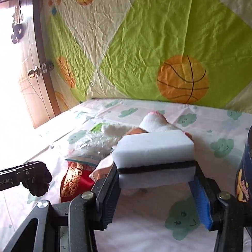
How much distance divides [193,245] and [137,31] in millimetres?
471

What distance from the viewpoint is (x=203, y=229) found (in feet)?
0.442

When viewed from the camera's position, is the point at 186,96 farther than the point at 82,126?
No

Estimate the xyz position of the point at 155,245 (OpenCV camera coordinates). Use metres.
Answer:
(0.026, 0.133, 0.137)

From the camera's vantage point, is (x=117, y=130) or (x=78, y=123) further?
(x=78, y=123)

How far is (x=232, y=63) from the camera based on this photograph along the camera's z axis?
0.907 feet

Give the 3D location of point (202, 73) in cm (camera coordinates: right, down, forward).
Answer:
(18.3, -12.9, 33.6)

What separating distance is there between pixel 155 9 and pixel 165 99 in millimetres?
267

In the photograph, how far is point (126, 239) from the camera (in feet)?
0.496

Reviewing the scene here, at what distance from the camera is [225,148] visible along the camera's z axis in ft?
0.795

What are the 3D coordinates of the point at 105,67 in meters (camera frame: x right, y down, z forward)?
(-0.076, -0.203, 0.529)

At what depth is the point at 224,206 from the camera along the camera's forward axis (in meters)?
0.059

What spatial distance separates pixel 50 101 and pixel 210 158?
0.868 m

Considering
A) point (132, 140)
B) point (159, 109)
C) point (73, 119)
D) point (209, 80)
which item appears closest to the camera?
point (132, 140)

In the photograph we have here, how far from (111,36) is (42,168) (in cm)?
42.1

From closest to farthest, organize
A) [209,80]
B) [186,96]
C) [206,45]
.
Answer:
[206,45]
[209,80]
[186,96]

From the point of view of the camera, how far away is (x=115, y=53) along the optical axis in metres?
0.470

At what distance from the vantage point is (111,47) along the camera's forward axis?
46.7 cm

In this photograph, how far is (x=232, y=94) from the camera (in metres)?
0.326

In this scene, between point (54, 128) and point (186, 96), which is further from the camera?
point (54, 128)

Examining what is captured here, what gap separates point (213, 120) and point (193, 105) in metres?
0.088

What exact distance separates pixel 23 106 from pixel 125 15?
1.400 m

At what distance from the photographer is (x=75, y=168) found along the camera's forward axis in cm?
22.6
